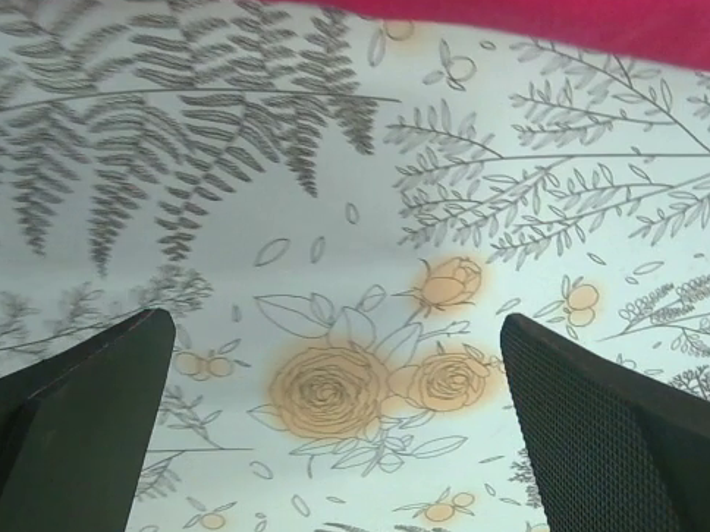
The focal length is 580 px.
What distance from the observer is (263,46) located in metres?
0.141

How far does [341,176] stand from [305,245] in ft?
0.077

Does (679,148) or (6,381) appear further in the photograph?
(679,148)

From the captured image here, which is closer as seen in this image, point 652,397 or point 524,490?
point 652,397

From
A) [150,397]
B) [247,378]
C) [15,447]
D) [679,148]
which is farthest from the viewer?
[247,378]

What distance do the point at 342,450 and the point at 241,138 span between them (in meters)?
0.120

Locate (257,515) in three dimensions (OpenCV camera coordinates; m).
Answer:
(-0.038, 0.097, 0.224)

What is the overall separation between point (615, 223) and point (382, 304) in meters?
0.075

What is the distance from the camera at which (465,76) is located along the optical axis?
0.150 m

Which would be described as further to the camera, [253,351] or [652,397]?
[253,351]

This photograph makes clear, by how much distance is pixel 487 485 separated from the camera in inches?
8.94

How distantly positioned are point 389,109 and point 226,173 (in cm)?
4.7

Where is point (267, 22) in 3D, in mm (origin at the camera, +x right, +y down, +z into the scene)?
(-21, -60, 139)

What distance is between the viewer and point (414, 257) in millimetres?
175

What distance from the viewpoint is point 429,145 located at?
0.518 ft

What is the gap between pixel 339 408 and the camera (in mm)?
201

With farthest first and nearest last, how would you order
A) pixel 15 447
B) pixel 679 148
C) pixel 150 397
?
pixel 679 148
pixel 150 397
pixel 15 447

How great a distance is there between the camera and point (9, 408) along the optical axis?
81mm

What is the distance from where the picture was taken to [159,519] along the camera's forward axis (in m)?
0.221

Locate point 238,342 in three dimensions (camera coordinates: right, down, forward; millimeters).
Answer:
(-37, 24, 184)

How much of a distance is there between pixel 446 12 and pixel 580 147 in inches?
2.16

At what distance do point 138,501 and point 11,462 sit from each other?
0.509ft

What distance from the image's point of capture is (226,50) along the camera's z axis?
14.1 cm
